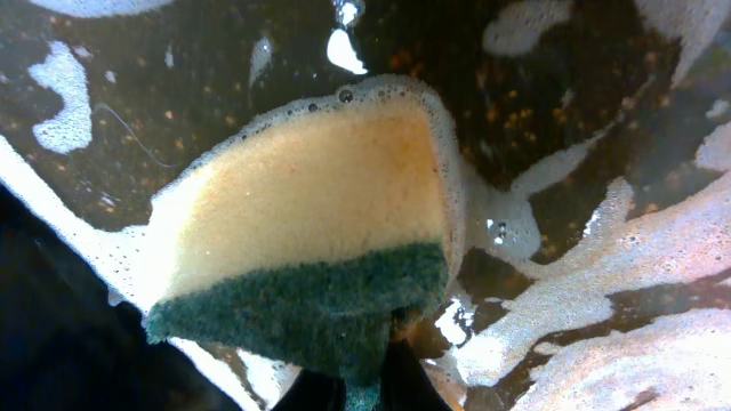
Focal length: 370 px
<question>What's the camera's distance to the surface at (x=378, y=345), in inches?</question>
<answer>3.0 in</answer>
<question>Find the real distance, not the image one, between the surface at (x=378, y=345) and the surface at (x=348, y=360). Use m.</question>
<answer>0.007 m</answer>
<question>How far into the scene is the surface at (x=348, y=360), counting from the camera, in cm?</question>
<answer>7.7 cm</answer>
